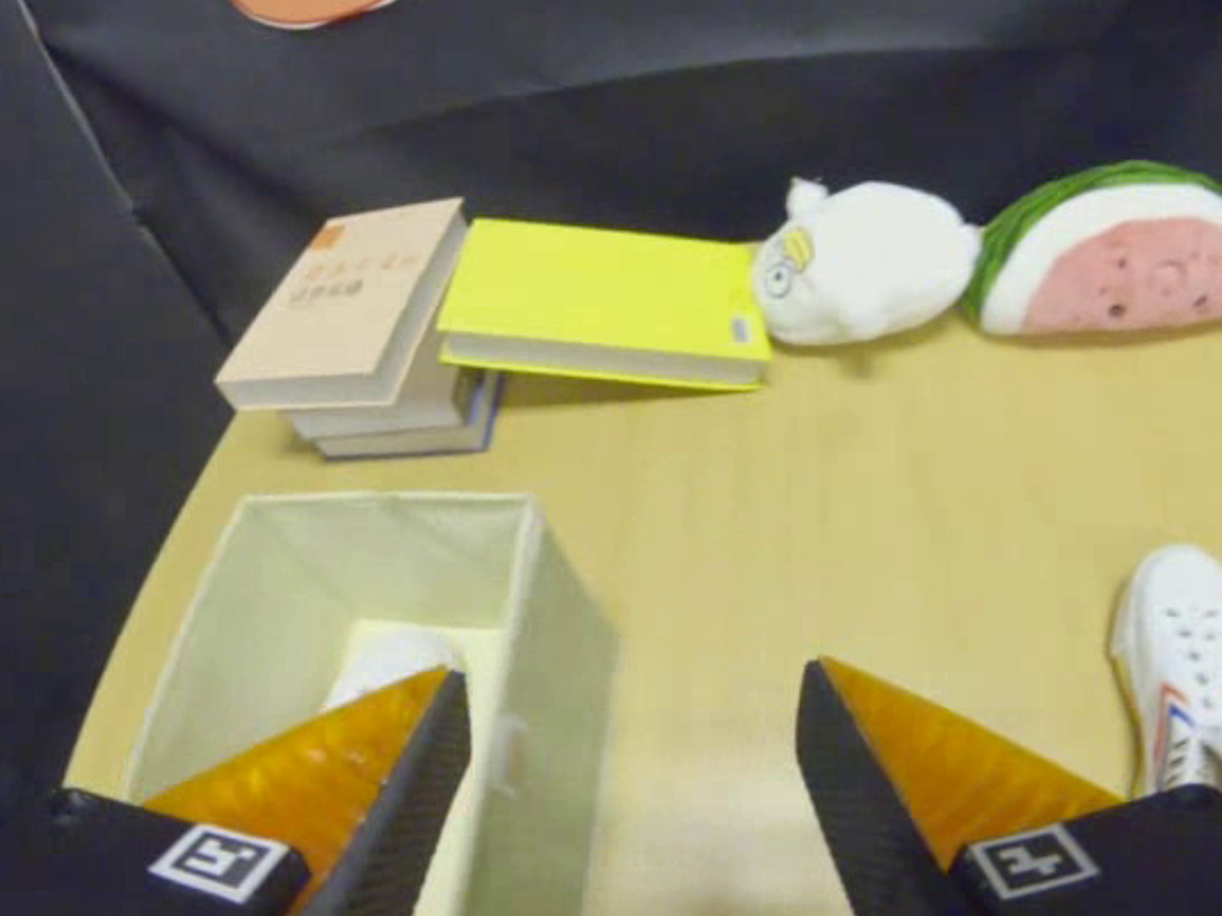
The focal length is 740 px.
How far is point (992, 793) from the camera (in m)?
0.09
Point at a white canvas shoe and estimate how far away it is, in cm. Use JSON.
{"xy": [1182, 615], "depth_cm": 30.9}
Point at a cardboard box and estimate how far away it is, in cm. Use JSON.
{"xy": [371, 585], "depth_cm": 41.7}
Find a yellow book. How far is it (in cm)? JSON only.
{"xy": [624, 307], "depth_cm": 58.1}
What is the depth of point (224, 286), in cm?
90.1
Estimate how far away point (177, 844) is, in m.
0.06
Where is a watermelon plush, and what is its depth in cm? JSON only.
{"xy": [1131, 250], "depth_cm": 47.2}
